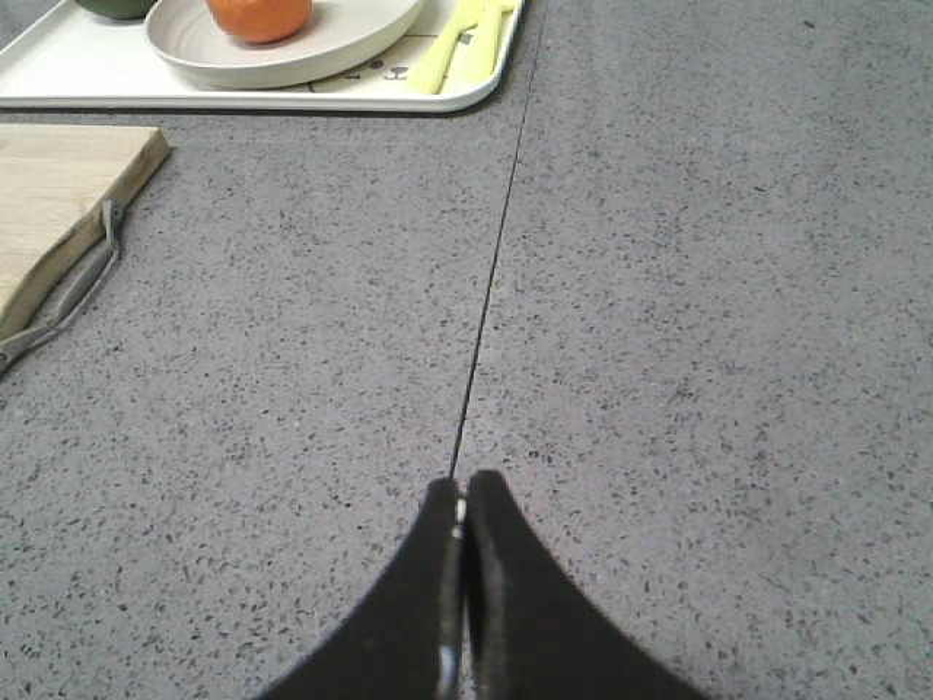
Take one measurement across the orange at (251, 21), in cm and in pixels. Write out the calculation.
True size ≈ 5.9 cm
Opposite edges: (216, 21), (305, 21)
Size in the image = 305 - 216 = 89 px
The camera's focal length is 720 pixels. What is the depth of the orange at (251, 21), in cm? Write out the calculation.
Distance = focal length * true size / size in the image = 720 * 5.9 / 89 = 47.7 cm
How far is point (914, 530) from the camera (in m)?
0.24
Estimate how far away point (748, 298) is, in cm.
31.3
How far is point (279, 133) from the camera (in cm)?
44.4
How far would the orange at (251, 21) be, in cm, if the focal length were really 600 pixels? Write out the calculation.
Distance = focal length * true size / size in the image = 600 * 5.9 / 89 = 39.8 cm
